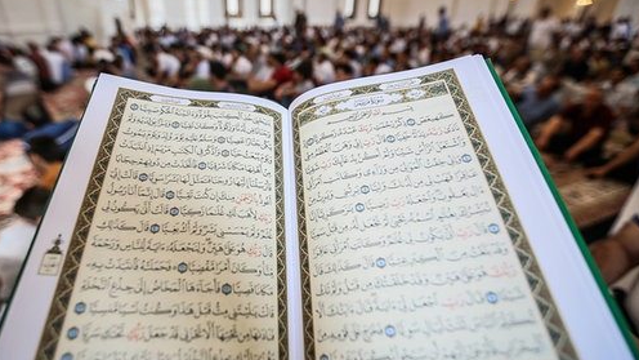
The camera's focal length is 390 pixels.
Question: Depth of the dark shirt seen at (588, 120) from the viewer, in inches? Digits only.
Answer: 137.6

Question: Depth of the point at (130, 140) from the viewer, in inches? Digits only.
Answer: 40.7

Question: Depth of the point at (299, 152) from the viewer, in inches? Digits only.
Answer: 42.3

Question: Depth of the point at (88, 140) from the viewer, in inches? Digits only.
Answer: 39.8

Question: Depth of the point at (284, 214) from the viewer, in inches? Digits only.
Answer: 39.9

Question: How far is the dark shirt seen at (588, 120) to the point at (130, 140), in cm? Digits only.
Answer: 403.3

